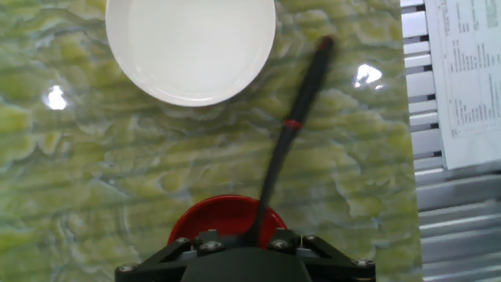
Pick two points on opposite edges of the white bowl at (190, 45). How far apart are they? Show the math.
Physical size ≈ 17.1 cm
Edge pixels: (113, 53), (268, 53)
Size in the image = 268 - 113 = 155 px
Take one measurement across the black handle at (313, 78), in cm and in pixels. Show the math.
Physical size ≈ 11.8 cm
Edge pixels: (296, 121), (331, 38)
Size in the image = sqrt((331 - 296)^2 + (121 - 38)^2) = 90 px
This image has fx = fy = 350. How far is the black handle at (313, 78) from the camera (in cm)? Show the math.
Depth = focal length * physical size / size in the image = 350 * 11.8 / 90 = 45.9 cm
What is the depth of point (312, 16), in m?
0.466
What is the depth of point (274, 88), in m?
0.477
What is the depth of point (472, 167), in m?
0.496
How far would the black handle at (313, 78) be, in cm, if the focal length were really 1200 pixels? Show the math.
Depth = focal length * physical size / size in the image = 1200 * 11.8 / 90 = 157.3 cm
